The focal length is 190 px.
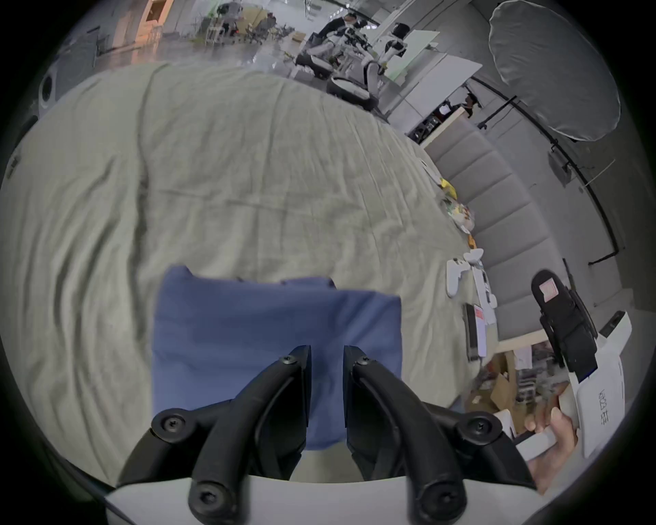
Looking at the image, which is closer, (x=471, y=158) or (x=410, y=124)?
(x=471, y=158)

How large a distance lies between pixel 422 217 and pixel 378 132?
1.493 feet

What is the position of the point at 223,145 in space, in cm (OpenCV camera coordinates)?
(-17.5, -19.6, 25.7)

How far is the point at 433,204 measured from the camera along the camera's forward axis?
1.930 ft

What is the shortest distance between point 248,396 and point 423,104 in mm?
3277

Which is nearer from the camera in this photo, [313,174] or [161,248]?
[161,248]

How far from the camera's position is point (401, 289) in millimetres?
330

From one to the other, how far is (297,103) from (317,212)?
45.0 centimetres

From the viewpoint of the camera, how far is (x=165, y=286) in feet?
0.479

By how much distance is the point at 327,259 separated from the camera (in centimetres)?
27.1

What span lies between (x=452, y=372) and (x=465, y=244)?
0.505 m

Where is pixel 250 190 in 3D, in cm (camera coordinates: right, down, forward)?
(-11.0, -10.3, 25.0)

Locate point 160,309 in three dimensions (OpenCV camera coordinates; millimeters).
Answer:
(-160, 44, 136)

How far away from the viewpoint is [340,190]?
0.352 meters

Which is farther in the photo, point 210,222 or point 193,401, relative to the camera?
point 210,222

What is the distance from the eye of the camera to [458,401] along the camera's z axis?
0.300 meters

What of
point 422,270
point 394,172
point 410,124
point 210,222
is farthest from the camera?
point 410,124

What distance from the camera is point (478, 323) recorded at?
45.6 centimetres

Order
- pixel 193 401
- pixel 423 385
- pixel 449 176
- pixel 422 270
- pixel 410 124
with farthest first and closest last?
pixel 410 124, pixel 449 176, pixel 422 270, pixel 423 385, pixel 193 401

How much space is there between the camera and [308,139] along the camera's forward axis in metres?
0.382

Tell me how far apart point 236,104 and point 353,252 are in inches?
17.42

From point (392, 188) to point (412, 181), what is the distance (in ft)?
0.590

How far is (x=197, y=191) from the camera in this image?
0.207m
